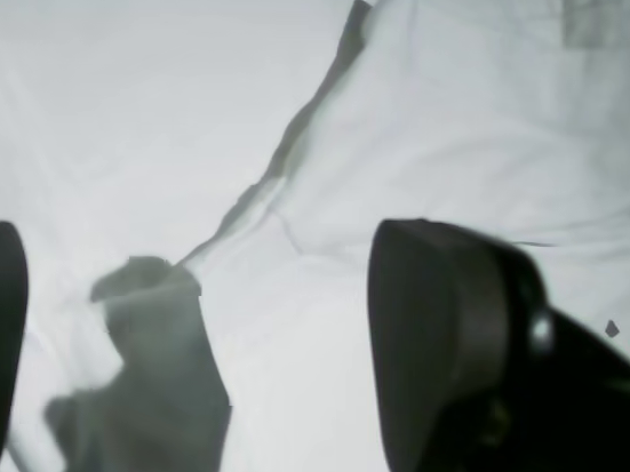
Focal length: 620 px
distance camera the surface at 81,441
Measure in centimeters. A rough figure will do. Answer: 16 centimeters
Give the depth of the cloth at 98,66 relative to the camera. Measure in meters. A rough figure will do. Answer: 0.20 meters
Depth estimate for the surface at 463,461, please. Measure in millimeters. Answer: 80 millimeters
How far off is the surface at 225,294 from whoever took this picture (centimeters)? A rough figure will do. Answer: 20 centimeters
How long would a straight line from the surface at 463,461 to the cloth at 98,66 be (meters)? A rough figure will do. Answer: 0.18 meters
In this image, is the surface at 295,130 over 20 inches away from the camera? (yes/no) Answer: no
